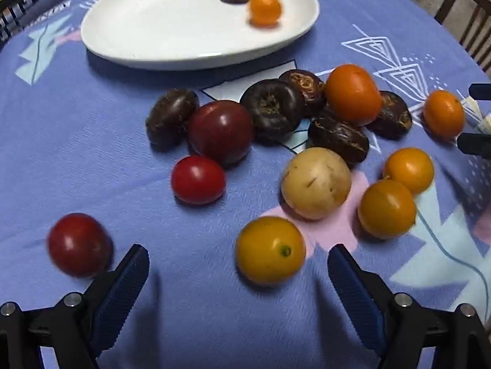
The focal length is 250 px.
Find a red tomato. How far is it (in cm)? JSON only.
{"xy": [78, 244], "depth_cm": 11.1}
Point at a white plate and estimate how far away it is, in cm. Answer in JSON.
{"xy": [159, 33], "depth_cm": 21.9}
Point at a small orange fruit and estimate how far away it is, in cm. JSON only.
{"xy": [264, 9], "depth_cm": 20.7}
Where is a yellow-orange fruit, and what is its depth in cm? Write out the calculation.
Position in the image: (269, 250)
Edge pixels: (235, 251), (306, 251)
Span in the image = 306 - 235 = 71 px
True span ≈ 3.4 cm
Distance from the camera = focal length × true span / span in the image = 250 × 3.4 / 71 = 12.0 cm
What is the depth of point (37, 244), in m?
0.14
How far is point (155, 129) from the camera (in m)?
0.15
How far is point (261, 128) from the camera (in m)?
0.16
